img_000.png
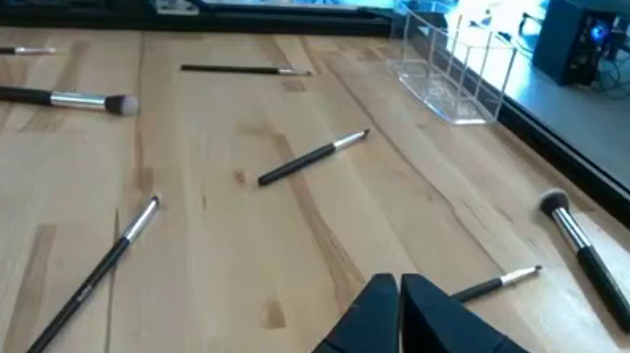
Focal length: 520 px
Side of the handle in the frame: right.
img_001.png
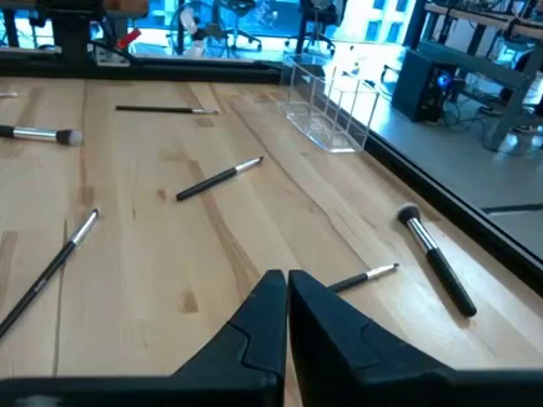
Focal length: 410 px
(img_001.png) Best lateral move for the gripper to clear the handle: left.
